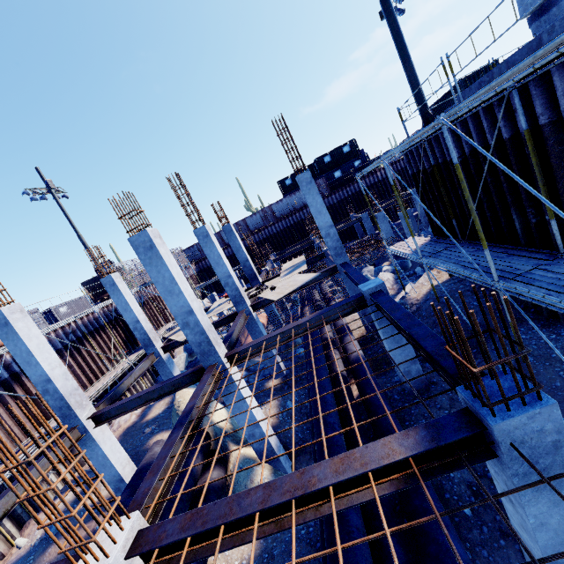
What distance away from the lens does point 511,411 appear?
2.68m

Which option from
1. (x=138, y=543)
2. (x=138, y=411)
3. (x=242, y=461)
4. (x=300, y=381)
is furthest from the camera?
(x=138, y=411)

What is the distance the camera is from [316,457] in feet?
20.5

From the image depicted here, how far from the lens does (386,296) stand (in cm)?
688

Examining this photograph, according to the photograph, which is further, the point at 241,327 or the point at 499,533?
the point at 241,327

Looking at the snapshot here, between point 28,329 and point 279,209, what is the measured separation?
3271cm

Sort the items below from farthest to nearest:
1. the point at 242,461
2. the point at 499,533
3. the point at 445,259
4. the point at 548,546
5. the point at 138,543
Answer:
the point at 445,259 > the point at 242,461 > the point at 499,533 > the point at 138,543 > the point at 548,546

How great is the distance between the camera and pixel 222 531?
3244 millimetres

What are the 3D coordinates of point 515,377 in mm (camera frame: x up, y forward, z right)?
(-885, 2609, 2165)

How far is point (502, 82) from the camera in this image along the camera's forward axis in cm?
520

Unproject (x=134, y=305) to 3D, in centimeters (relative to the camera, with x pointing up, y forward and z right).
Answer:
(-112, 1350, -707)

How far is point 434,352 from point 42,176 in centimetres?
2845

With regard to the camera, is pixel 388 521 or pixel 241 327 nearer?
pixel 388 521

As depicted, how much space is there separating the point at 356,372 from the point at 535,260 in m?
5.65

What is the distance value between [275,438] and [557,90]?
1081 centimetres

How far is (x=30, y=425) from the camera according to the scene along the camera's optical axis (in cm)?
1263

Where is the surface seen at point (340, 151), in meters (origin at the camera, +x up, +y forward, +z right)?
(17.97, 38.72, 8.05)

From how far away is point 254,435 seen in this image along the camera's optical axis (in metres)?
8.65

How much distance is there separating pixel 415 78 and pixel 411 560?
13.7 meters

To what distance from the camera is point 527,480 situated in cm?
277

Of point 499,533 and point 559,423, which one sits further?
point 499,533

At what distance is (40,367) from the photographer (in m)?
8.41

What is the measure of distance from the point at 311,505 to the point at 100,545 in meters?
2.52
